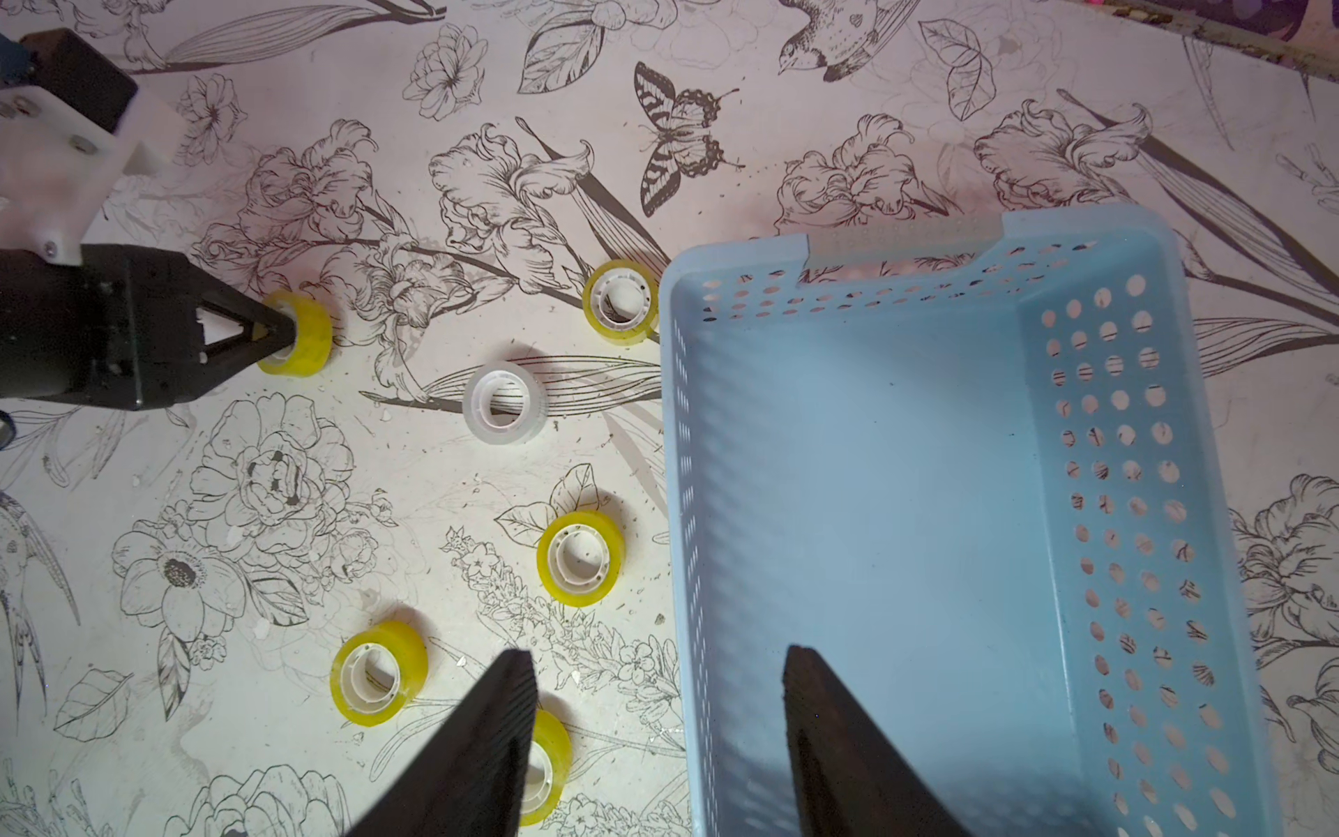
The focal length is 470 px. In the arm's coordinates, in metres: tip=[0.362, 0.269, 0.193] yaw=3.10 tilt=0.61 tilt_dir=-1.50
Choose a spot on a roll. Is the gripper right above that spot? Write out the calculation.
Roll: at (379, 672)
Where the gripper would land: (679, 580)
Error right in the image ≈ -0.186 m
Error up in the image ≈ -0.070 m
Image right, in the arm's axes = (cos(yaw), sin(yaw)) = (cos(3.10), sin(3.10)) = (-0.999, 0.042)
Image up, in the arm's axes = (-sin(yaw), cos(yaw)) = (-0.042, -0.999)
Move = error right × image right + error up × image up = -0.186 × (-0.999, 0.042) + (-0.070) × (-0.042, -0.999) = (0.189, 0.062) m
New position = tip + move = (0.362, 0.269) + (0.189, 0.062) = (0.551, 0.331) m
Distance to move = √(0.189² + 0.062²) = 0.199 m
Lined up (within 0.02 m)? 0.199 ≥ 0.02, so no
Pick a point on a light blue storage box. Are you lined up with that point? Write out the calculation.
Light blue storage box: at (946, 489)
Where the gripper would land: (679, 580)
Error right in the image ≈ 0.147 m
Error up in the image ≈ 0.034 m
Image right, in the arm's axes = (cos(yaw), sin(yaw)) = (cos(3.10), sin(3.10)) = (-0.999, 0.042)
Image up, in the arm's axes = (-sin(yaw), cos(yaw)) = (-0.042, -0.999)
Move = error right × image right + error up × image up = 0.147 × (-0.999, 0.042) + 0.034 × (-0.042, -0.999) = (-0.148, -0.028) m
New position = tip + move = (0.362, 0.269) + (-0.148, -0.028) = (0.214, 0.241) m
Distance to move = √((-0.148)² + (-0.028)²) = 0.151 m
Lined up (within 0.02 m)? 0.151 ≥ 0.02, so no
